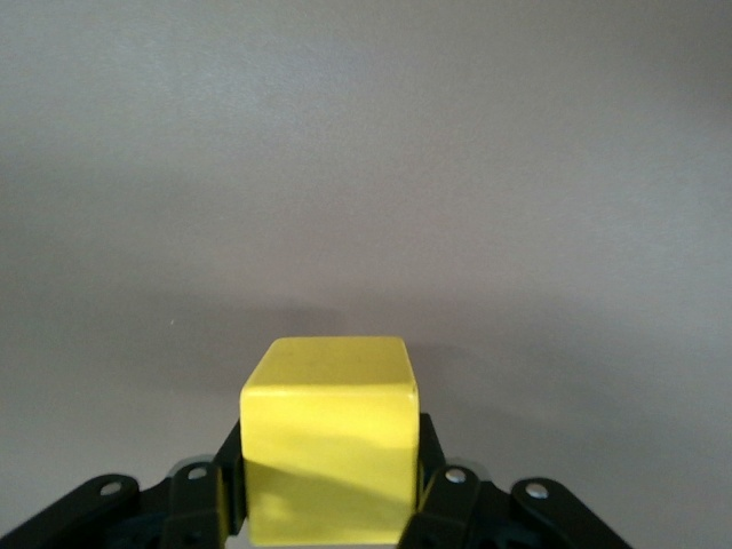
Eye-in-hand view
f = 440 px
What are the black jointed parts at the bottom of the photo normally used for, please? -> They are normally used for gripping and holding things.
Please tell me the depth of point [124, 476] as seen from the camera. (in mm) -> 112 millimetres
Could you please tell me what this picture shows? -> The picture shows a bright yellow block held between the black fingers of a gripper, in front of a plain grey surface.
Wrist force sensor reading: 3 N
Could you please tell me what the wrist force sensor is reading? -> The wrist force sensor is reading 3 N.
Depth to the block located at [329, 446], please. (in mm) -> 121 millimetres
